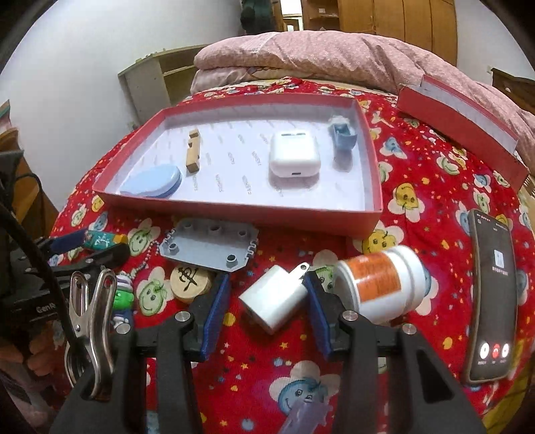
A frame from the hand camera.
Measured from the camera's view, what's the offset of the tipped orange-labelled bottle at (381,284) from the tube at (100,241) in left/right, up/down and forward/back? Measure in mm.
221 millimetres right, 12 millimetres down, 69 millimetres back
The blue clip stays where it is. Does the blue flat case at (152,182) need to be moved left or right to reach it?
right
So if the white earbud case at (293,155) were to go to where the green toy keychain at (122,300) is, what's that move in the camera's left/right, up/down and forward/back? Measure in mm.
128 millimetres left, 112 millimetres down, 43 millimetres back
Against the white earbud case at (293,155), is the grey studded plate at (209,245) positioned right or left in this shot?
left
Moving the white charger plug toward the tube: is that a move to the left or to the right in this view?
left
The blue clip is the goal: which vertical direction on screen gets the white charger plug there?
up
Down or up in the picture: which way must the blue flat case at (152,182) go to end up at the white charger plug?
down
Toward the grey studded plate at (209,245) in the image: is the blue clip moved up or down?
down
